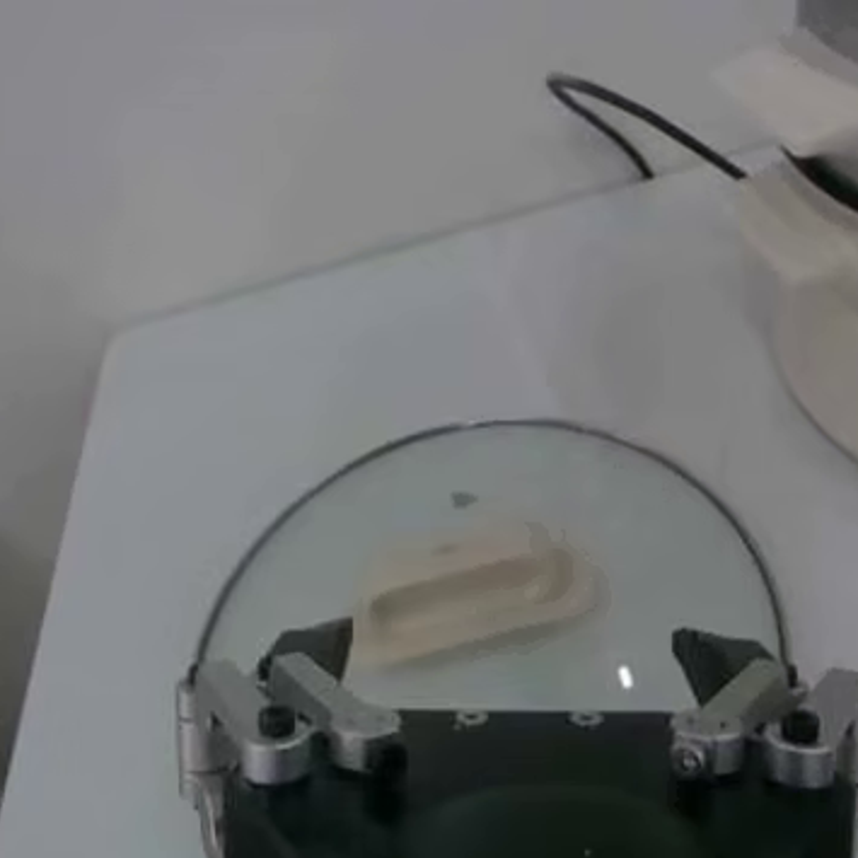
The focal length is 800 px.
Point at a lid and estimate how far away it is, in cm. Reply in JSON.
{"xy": [513, 545], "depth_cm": 34.7}
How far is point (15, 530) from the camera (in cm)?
70.5
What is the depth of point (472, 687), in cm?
35.2
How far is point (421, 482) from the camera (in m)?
0.444
